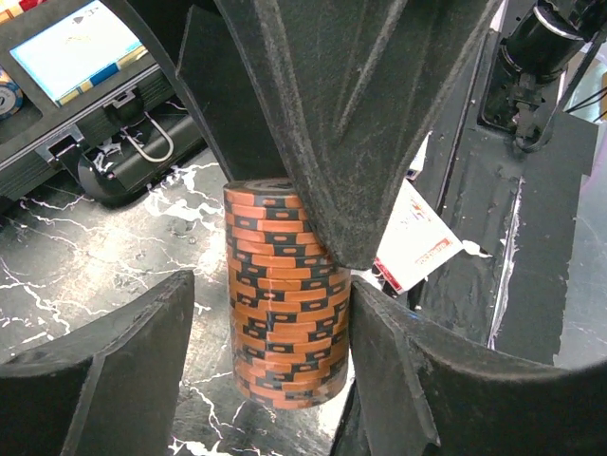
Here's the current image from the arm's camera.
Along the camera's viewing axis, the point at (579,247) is 38.1 cm out.
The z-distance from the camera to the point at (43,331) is 29.9 cm.
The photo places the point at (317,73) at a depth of 9.0 cm.
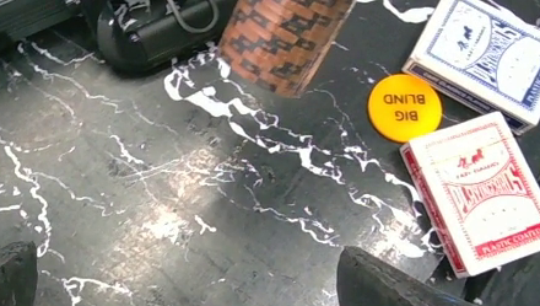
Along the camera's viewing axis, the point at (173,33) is 35.2 cm out.
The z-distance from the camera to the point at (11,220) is 31.6 cm.
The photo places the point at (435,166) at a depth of 35.0 cm.
